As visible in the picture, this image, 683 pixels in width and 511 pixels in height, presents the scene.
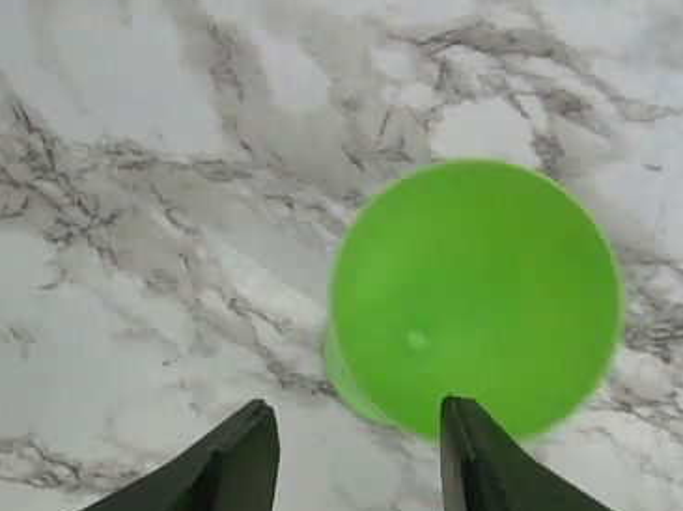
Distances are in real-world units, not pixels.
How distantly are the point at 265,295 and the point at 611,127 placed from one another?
20.1 cm

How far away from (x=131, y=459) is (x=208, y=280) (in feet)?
0.307

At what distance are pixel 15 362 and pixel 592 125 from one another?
0.313 metres

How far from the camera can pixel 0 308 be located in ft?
1.178

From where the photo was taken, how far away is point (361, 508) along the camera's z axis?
35.0 cm

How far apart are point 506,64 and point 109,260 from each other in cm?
22.5

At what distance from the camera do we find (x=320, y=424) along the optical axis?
0.356 meters

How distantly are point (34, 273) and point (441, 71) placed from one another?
0.226 metres

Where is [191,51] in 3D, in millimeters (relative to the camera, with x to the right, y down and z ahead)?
(-74, -101, 382)

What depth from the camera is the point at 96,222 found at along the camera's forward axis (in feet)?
1.204

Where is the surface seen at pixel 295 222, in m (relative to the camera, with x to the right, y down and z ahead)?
(-0.022, -0.016, 0.370)

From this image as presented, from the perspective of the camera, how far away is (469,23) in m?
0.390

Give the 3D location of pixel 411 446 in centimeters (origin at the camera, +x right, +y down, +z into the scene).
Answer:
(3.5, 9.5, 35.5)

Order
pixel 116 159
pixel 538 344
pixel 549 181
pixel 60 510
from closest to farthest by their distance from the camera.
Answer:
pixel 549 181 < pixel 538 344 < pixel 60 510 < pixel 116 159

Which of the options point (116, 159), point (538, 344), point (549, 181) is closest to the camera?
point (549, 181)

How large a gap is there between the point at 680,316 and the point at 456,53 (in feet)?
0.592

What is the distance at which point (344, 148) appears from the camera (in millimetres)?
377

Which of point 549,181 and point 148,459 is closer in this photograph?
point 549,181

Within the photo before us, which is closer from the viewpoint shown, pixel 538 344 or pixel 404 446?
pixel 538 344

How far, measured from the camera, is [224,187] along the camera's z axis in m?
0.372

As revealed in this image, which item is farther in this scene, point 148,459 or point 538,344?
point 148,459

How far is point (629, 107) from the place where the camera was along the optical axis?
38.7 cm

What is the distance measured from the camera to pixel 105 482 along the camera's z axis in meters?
0.348
